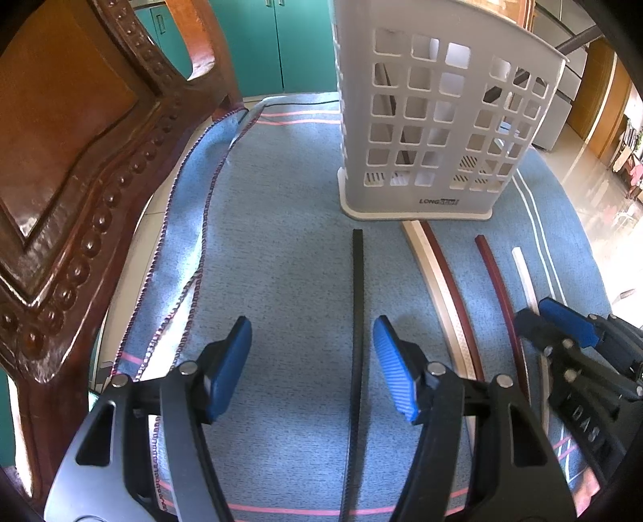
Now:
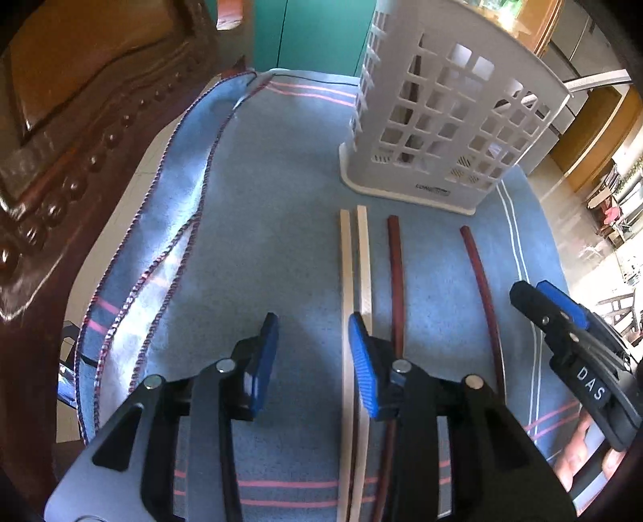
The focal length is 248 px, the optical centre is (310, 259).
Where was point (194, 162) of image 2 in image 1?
[197, 213]
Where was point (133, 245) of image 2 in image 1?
[150, 302]
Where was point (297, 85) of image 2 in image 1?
[289, 113]
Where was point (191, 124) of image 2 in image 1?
[189, 175]
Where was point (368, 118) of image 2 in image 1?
[349, 142]
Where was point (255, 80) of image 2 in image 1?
[247, 116]
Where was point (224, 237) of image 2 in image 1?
[227, 289]
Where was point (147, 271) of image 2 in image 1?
[161, 327]
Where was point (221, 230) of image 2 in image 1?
[224, 282]
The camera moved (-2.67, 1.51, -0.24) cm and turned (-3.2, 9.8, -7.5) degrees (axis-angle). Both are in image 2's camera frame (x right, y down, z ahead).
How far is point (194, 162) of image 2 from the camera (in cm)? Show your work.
In image 1: (197, 213)
Lens distortion: too large to triangulate
Estimated depth ≈ 16.4 cm
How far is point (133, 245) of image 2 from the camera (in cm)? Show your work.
In image 1: (150, 302)
Lens distortion: too large to triangulate
Estimated depth ≈ 12.8 cm
